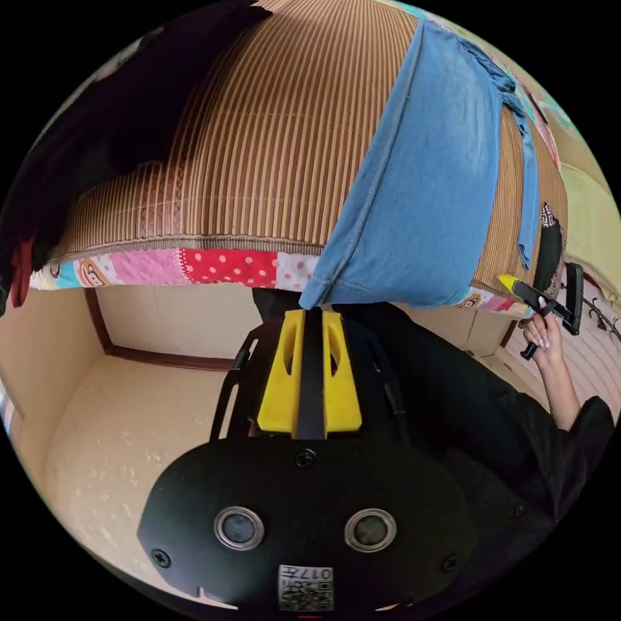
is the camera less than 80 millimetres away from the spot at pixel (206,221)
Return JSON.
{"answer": false}
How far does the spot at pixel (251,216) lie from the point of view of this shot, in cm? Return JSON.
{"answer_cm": 18.4}
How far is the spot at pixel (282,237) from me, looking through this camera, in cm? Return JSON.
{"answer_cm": 20.1}
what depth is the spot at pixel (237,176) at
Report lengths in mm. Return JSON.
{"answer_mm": 160}
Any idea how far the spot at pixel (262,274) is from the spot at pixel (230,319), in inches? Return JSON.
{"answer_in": 38.3}
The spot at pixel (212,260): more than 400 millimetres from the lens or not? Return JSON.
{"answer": false}
